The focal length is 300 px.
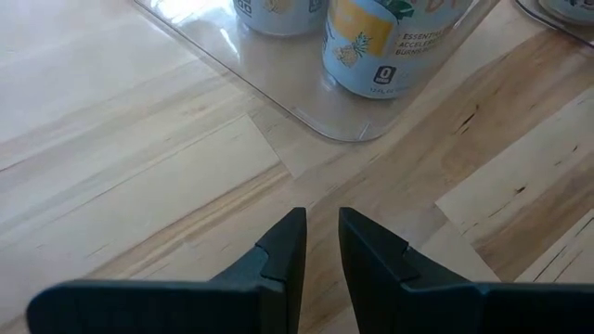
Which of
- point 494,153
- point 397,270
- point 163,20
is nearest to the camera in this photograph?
point 397,270

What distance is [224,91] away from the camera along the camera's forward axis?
0.15m

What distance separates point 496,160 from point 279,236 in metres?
0.12

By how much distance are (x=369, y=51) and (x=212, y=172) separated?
86 millimetres

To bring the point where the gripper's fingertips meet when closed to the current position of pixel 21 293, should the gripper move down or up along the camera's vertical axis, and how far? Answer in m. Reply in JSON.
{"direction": "down", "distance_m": 0.028}

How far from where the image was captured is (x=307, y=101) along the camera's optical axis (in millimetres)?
154

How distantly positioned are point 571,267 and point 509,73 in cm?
10.6

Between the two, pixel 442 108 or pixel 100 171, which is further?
pixel 442 108

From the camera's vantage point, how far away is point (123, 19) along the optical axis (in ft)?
0.56

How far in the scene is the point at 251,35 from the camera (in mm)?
170

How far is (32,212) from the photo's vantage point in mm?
125

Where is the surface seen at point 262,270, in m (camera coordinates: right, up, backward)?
(-0.008, -0.021, -0.061)

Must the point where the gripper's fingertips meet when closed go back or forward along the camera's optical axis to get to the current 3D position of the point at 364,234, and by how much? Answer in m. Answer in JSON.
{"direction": "back", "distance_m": 0.028}

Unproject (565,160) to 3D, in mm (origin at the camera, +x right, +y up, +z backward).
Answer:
(133, 5, -149)

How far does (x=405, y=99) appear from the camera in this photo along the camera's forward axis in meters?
0.16

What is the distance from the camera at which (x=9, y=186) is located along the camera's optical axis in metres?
0.13

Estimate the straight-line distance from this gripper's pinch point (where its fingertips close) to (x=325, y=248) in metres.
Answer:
0.02

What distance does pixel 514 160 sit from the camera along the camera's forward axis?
14.7cm

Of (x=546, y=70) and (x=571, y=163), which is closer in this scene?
(x=571, y=163)

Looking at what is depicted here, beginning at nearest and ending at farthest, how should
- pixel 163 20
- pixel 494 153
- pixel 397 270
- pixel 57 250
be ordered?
1. pixel 397 270
2. pixel 57 250
3. pixel 494 153
4. pixel 163 20

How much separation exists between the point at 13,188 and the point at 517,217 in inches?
8.79

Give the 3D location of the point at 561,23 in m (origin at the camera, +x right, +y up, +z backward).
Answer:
(0.163, 0.091, -0.186)

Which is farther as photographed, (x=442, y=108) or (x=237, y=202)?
(x=442, y=108)

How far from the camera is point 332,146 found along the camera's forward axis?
5.71 inches

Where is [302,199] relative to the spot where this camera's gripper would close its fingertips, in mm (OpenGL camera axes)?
(-9, 6, -24)

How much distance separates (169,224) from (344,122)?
93 mm
